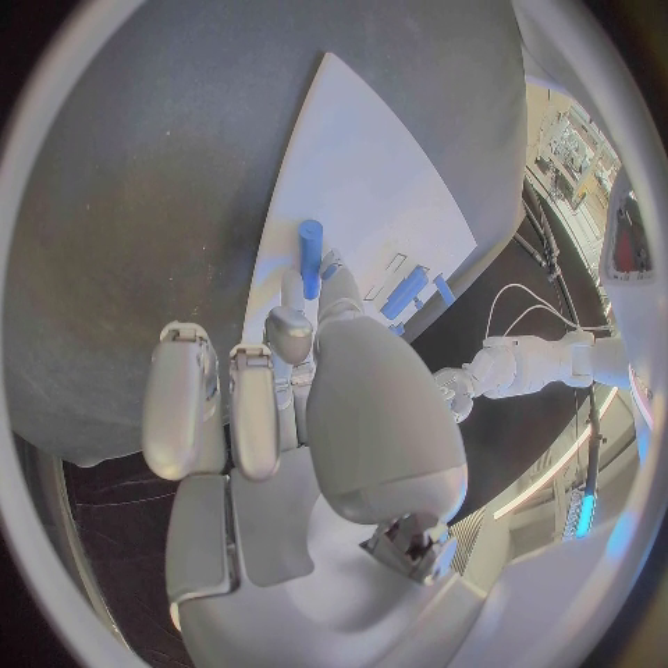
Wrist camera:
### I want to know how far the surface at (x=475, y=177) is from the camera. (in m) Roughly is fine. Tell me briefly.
The surface at (x=475, y=177) sits 0.14 m from the camera.

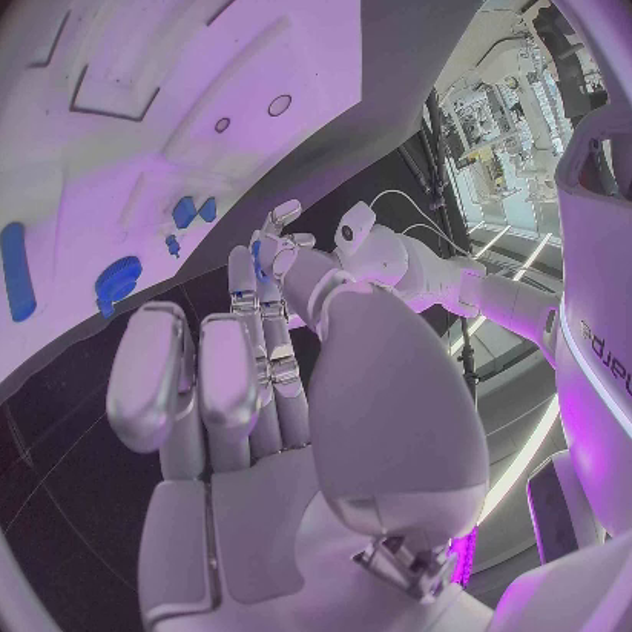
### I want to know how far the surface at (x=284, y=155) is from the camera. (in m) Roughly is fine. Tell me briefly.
The surface at (x=284, y=155) sits 0.24 m from the camera.

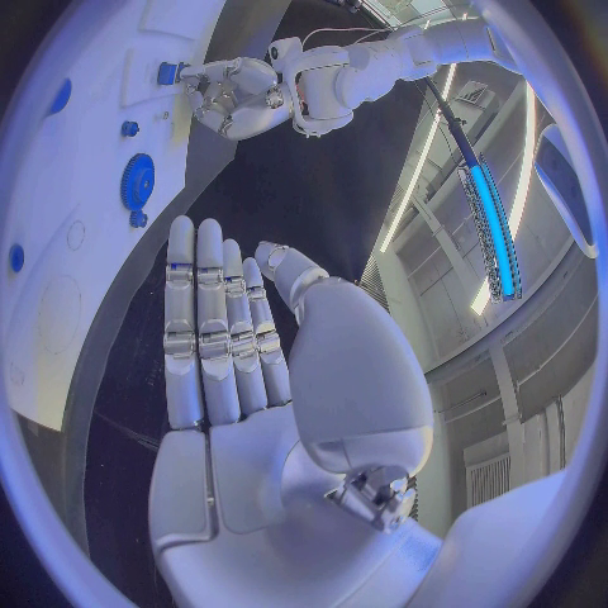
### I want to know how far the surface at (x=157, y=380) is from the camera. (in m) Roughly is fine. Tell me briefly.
The surface at (x=157, y=380) sits 0.57 m from the camera.

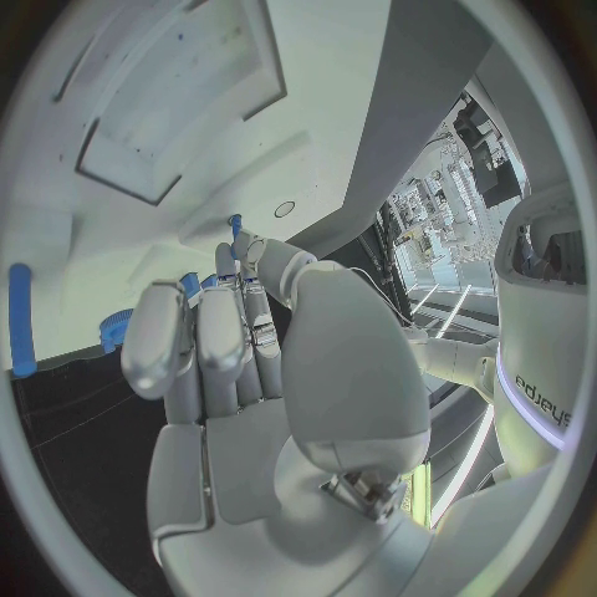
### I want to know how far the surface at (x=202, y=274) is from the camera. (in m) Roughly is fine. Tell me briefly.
The surface at (x=202, y=274) sits 0.18 m from the camera.

